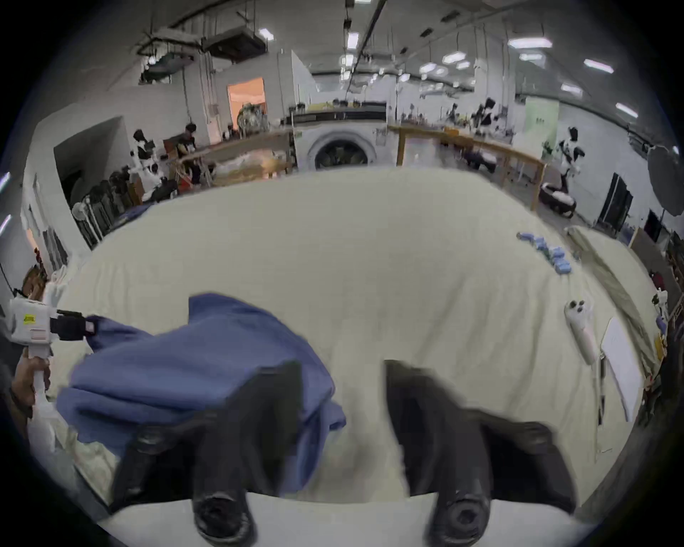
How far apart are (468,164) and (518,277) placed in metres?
3.98

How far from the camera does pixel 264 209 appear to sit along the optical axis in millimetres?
512

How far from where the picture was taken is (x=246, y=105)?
41.25 inches

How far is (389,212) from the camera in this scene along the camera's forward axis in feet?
1.51

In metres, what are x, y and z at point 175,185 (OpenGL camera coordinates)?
(-2.983, 1.587, -2.588)

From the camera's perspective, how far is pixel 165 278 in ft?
1.09

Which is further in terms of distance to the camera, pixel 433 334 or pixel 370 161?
pixel 370 161

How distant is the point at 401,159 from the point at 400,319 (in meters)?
1.34

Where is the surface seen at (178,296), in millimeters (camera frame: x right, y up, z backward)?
(-302, -43, -295)

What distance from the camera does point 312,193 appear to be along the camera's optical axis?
575 millimetres

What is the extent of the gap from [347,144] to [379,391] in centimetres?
132.5

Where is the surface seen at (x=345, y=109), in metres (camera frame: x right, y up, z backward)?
(0.020, 0.972, -0.948)

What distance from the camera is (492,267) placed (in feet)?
1.01

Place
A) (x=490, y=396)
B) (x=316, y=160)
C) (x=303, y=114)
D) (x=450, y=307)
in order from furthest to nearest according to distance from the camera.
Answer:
(x=316, y=160) → (x=303, y=114) → (x=450, y=307) → (x=490, y=396)

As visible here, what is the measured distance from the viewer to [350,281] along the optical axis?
0.31m

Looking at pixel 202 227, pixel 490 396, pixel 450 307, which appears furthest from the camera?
pixel 202 227

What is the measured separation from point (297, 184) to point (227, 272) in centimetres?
45.1

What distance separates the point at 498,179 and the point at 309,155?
3709 millimetres

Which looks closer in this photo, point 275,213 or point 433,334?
point 433,334

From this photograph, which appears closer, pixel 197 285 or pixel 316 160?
pixel 197 285

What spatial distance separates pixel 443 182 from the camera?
636 mm

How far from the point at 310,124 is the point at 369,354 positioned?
1.28 m

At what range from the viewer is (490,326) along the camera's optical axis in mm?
226
